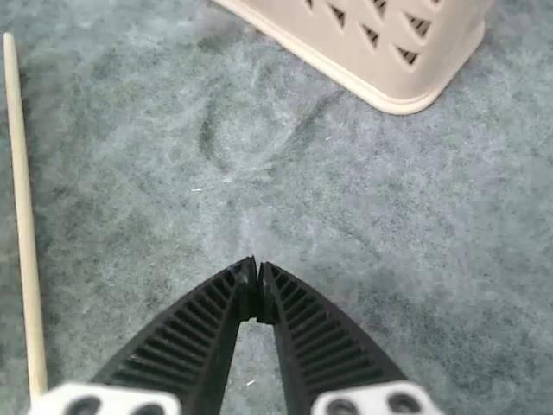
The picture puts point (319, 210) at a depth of 166mm.
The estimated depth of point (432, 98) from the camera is 174mm.
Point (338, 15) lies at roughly 155mm from the camera.
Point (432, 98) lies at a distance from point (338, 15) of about 55mm.
